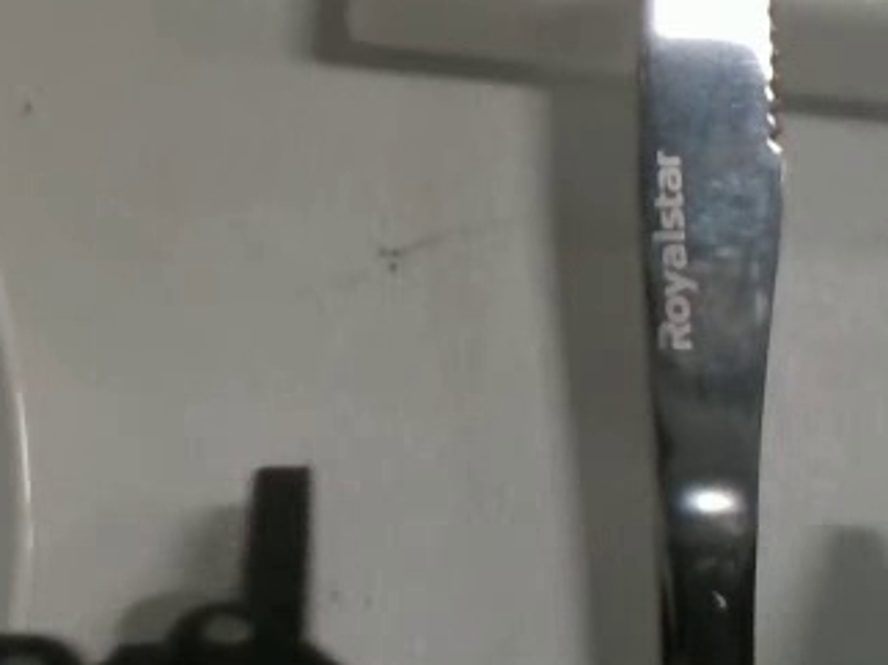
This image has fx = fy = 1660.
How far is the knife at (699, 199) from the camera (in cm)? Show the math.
Physical size ≈ 1.6 cm
Endpoints: (641, 199), (779, 199)
Size in pixels = 779 - 641 = 138 px
Depth = focal length · physical size / size in pixels = 1660 · 1.6 / 138 = 19.2 cm
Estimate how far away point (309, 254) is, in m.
0.210
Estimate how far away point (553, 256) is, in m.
0.213
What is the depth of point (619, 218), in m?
0.216
